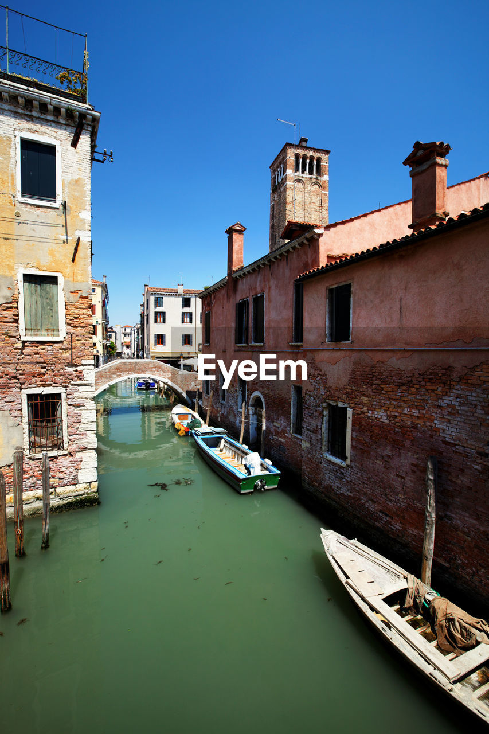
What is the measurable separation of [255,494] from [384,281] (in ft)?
21.6

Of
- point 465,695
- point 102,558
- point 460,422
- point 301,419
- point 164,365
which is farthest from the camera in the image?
point 164,365

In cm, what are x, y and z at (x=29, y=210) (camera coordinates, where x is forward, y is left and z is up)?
(802, 476, 346)

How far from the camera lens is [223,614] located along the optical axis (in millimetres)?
5652

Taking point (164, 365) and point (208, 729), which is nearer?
point (208, 729)

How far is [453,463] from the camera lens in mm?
5371

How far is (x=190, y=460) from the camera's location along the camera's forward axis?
1388cm

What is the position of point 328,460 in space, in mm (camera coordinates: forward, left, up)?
(8344, -1941, -2145)

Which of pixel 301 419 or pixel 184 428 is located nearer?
pixel 301 419

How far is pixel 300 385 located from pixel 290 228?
4.53 metres

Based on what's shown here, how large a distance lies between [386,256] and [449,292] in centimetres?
154

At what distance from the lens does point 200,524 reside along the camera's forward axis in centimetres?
857

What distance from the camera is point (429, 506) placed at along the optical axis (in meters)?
5.39

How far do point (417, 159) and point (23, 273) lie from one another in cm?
855

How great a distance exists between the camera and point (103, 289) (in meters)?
38.8

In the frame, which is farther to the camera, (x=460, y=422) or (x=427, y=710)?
(x=460, y=422)

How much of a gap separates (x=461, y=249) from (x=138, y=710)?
23.9 ft

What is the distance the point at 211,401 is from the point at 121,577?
38.6ft

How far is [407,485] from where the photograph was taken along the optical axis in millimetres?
6195

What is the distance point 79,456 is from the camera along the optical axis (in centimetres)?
882

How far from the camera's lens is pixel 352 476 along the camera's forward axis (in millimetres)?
7562

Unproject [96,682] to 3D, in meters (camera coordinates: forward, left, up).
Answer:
(4.57, 1.86, -3.98)

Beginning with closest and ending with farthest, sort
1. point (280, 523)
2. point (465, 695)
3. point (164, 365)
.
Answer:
point (465, 695) → point (280, 523) → point (164, 365)
